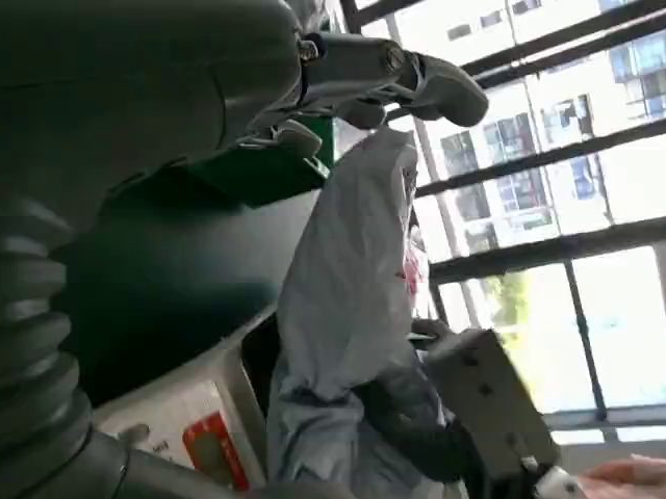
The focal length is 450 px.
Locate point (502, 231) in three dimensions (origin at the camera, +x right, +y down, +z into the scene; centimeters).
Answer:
(106.4, -11.5, 271.2)

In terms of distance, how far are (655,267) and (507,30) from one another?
63.34 inches

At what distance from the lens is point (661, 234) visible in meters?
2.294

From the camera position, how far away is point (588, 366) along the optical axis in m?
2.665

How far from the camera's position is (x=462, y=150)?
2.716 meters

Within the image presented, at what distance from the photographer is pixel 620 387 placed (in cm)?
258.2

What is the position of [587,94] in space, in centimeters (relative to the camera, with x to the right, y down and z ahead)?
(142.3, -87.3, 235.5)

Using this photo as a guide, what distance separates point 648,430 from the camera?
95.77 inches

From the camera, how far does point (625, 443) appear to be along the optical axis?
2.478 meters

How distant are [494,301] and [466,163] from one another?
92.7cm

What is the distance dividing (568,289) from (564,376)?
59.6cm

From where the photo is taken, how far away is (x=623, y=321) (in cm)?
250.4

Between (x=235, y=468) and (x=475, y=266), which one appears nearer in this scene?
(x=235, y=468)

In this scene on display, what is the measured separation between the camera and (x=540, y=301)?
2.731 metres

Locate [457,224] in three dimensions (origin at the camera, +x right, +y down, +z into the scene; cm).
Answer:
(80.7, -16.5, 282.2)

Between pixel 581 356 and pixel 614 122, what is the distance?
1434mm

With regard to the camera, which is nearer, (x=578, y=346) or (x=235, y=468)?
(x=235, y=468)

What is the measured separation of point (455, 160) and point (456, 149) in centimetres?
7.1

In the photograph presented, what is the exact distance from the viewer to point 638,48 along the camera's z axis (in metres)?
2.204

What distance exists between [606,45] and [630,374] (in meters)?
1.932
